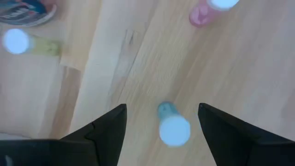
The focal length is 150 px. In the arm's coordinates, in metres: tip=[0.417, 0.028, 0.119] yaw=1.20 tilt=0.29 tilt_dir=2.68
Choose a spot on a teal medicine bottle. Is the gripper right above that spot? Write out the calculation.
Teal medicine bottle: pixel (172, 128)
Spot straight below the gripper: (155, 96)
Offset right in the image ≈ 0.011 m
Offset up in the image ≈ -0.019 m
Image right, in the arm's axes = (cos(yaw), sin(yaw)) = (cos(1.20), sin(1.20)) = (0.362, 0.932)
Image up, in the arm's axes = (-sin(yaw), cos(yaw)) = (-0.932, 0.362)
Move = offset right × image right + offset up × image up = 0.011 × (0.362, 0.932) + (-0.019) × (-0.932, 0.362) = (0.022, 0.003) m
Goal = tip + move = (0.417, 0.028) + (0.022, 0.003) = (0.439, 0.031) m
Distance to move = √(0.022² + 0.003²) = 0.022 m
Lined up (within 0.02 m)? 0.022 ≥ 0.02, so no
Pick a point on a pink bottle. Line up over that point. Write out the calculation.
Pink bottle: pixel (203, 13)
Spot straight below the gripper: (155, 96)
Offset right in the image ≈ 0.052 m
Offset up in the image ≈ 0.094 m
Image right, in the arm's axes = (cos(yaw), sin(yaw)) = (cos(1.20), sin(1.20)) = (0.362, 0.932)
Image up, in the arm's axes = (-sin(yaw), cos(yaw)) = (-0.932, 0.362)
Move = offset right × image right + offset up × image up = 0.052 × (0.362, 0.932) + 0.094 × (-0.932, 0.362) = (-0.069, 0.082) m
Goal = tip + move = (0.417, 0.028) + (-0.069, 0.082) = (0.348, 0.110) m
Distance to move = √((-0.069)² + 0.082²) = 0.107 m
Lined up to begin with (within 0.02 m)? 0.107 ≥ 0.02, so no
